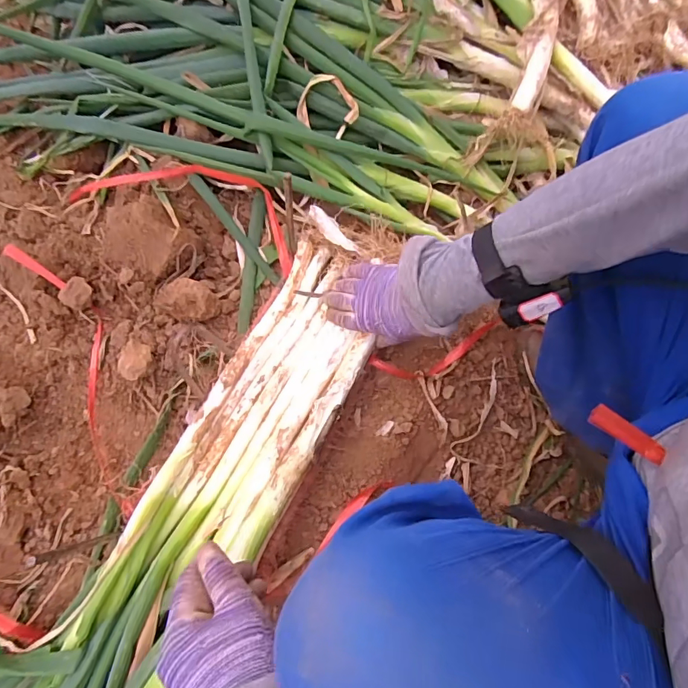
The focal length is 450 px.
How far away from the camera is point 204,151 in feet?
2.273

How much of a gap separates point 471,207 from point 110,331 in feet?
1.858

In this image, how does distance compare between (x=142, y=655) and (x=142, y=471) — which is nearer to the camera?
(x=142, y=655)

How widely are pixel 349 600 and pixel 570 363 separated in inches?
18.21

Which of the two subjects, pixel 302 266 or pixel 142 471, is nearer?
pixel 142 471

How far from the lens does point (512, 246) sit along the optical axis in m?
0.381

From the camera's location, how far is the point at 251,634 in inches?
12.24

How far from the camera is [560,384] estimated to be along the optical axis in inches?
23.46

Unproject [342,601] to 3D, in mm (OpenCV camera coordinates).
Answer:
(-1, 134, 236)

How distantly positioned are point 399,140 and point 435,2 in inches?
7.72

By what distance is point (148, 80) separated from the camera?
0.694 m

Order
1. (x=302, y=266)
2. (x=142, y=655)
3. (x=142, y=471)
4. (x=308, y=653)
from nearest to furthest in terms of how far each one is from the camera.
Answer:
(x=308, y=653) → (x=142, y=655) → (x=142, y=471) → (x=302, y=266)

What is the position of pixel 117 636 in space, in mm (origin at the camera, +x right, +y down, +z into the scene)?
(-249, 321, 497)

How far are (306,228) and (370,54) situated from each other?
1.016 ft

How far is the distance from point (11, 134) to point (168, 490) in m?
0.652

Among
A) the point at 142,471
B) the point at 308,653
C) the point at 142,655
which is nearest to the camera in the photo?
the point at 308,653

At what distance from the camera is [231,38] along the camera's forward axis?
27.63 inches

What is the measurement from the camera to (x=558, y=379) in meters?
0.597

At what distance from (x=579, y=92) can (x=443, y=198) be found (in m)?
0.236

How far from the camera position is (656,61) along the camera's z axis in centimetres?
74.3

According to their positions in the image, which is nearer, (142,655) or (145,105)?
(142,655)

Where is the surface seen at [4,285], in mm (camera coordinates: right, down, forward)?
(-508, -88, 678)

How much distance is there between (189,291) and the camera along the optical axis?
0.610 meters
